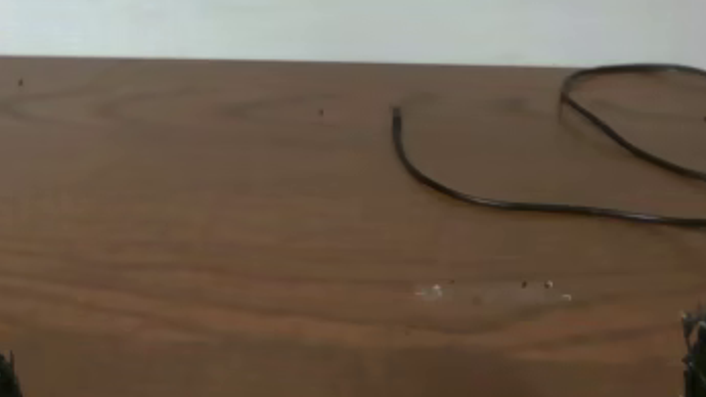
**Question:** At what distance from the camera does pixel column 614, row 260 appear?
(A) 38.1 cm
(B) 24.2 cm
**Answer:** (A)

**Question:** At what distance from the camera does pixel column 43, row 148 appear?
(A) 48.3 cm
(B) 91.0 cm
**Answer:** (A)

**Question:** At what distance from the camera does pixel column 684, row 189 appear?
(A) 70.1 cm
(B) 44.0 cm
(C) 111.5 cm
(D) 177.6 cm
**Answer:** (B)

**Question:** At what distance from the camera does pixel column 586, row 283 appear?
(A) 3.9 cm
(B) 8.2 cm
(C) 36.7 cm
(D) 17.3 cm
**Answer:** (C)

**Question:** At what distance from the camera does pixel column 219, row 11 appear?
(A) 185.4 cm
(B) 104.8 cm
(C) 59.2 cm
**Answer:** (C)

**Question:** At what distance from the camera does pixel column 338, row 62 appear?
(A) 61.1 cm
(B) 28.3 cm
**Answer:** (A)

